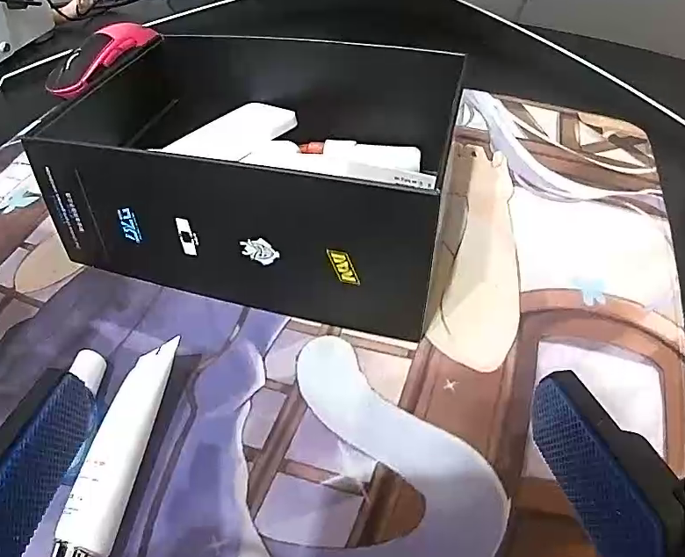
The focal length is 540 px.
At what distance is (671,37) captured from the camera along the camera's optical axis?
1.464 ft

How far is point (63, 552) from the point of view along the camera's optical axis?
13.7 centimetres

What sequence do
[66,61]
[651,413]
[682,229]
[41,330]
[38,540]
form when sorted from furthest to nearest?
[66,61] > [682,229] > [41,330] > [651,413] > [38,540]

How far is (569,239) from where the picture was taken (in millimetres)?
252

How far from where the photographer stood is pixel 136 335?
0.703ft

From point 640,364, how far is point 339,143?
0.592 ft

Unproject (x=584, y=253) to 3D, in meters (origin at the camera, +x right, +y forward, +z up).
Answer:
(0.118, 0.244, 0.010)

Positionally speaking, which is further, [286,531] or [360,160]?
[360,160]

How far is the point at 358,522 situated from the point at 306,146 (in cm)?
18.7

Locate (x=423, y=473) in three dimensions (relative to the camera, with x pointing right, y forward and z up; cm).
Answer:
(2.8, 17.2, -6.6)

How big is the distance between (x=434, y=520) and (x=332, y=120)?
205 mm

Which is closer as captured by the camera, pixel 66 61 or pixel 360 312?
pixel 360 312

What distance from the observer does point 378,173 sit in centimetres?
26.0

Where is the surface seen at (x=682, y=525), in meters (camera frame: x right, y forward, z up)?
(0.051, 0.062, -0.038)

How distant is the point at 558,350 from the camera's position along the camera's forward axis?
0.673 feet

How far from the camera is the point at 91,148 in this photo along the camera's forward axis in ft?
0.609

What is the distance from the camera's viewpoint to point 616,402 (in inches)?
7.31

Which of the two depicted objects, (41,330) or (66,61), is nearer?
(41,330)

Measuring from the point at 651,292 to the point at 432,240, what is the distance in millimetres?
130

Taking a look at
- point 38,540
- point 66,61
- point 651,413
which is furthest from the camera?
point 66,61

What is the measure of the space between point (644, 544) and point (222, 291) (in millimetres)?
187

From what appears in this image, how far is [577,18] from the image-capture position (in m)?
0.462

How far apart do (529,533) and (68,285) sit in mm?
222
